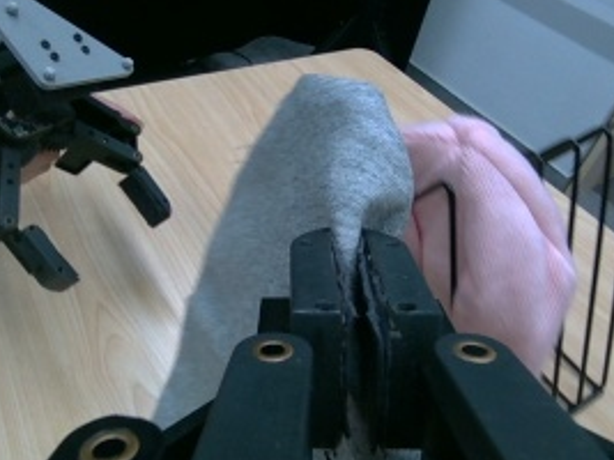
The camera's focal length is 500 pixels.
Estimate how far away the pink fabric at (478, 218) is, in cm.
23.4
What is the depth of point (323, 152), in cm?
13.1
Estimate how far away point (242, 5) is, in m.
1.67
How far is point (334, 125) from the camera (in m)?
0.14
